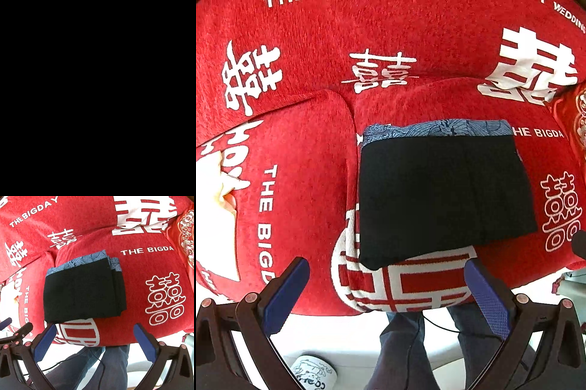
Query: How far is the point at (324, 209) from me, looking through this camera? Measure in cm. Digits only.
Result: 32.1
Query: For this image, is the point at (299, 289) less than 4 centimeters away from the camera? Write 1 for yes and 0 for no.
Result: 0
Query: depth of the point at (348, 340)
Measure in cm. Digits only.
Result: 71.2
